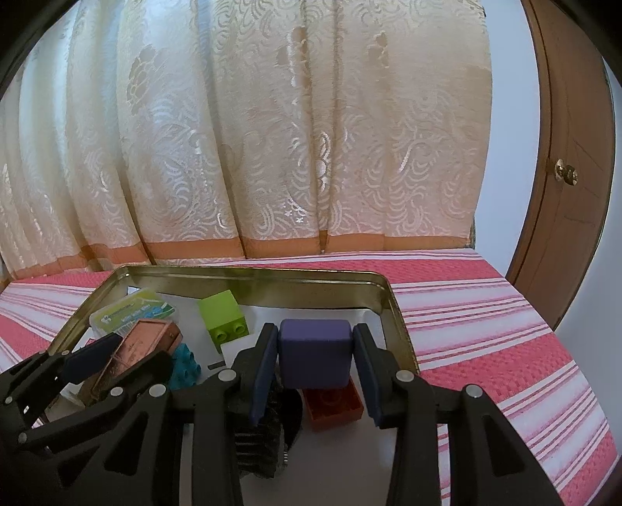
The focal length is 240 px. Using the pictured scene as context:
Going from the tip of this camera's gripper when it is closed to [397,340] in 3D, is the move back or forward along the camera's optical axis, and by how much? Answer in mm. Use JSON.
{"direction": "forward", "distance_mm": 26}

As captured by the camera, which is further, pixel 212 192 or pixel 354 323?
pixel 212 192

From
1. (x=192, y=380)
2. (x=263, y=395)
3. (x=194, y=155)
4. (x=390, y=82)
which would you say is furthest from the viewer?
(x=194, y=155)

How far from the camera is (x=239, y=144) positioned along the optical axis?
9.47 inches

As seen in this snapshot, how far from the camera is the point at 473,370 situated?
163mm

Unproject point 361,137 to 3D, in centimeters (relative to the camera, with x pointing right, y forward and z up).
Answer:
(5.2, 22.9, 14.2)

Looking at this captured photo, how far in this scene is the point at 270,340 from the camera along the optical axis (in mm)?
104

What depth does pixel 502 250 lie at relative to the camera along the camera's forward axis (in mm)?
442

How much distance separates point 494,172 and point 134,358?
0.574m

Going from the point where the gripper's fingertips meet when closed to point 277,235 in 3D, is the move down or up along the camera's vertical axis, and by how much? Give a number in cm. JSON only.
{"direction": "up", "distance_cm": 7.9}

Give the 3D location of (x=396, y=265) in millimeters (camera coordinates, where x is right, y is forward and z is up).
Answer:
(110, 306, 3)

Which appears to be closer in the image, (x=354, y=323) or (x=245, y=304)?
(x=354, y=323)

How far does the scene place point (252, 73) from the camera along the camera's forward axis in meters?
0.188

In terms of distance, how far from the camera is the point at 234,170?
0.844ft

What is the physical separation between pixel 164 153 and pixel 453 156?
1.189 ft

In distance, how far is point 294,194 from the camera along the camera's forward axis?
10.78 inches

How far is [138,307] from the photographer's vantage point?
0.165 meters

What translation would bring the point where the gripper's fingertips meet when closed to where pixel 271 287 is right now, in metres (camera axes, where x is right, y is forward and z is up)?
(-0.041, 0.090, 0.019)

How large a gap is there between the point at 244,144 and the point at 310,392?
25.5 cm

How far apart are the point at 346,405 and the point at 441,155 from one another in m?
0.297

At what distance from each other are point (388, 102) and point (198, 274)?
0.273 meters

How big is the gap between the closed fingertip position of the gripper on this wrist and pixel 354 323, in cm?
8.8

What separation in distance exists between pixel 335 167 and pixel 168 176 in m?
0.201

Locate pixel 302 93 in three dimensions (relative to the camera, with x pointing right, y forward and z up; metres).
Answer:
(-0.012, 0.199, 0.180)

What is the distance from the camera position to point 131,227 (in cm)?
27.0

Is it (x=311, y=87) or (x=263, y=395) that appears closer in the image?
(x=263, y=395)

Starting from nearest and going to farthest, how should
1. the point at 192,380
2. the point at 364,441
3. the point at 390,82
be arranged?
1. the point at 364,441
2. the point at 192,380
3. the point at 390,82
